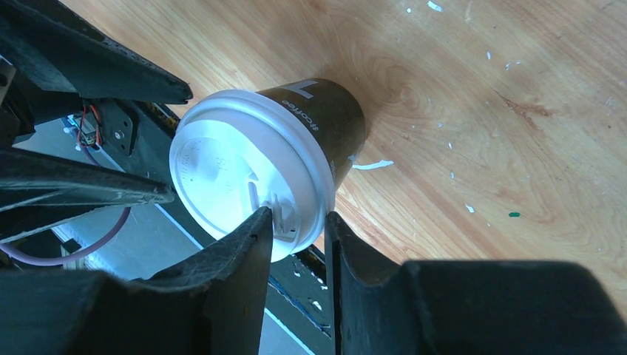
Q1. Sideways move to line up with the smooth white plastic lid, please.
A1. left by 0.8 in

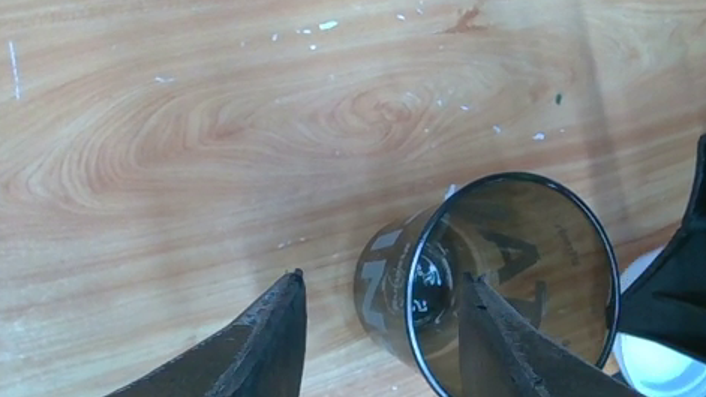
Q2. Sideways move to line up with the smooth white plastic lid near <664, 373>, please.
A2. right by 6.2 in

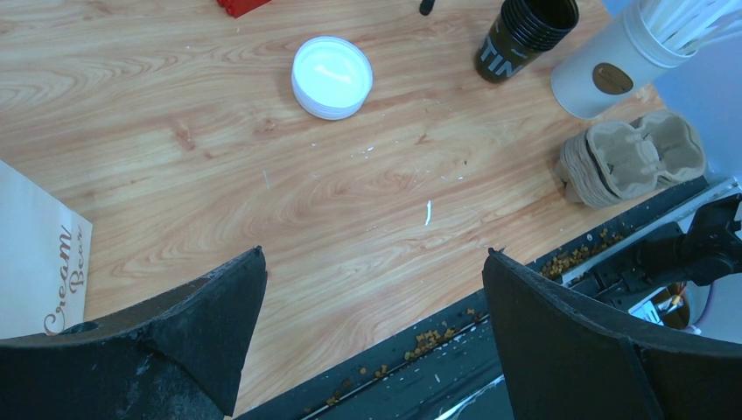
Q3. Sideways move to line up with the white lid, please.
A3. left by 2.1 in

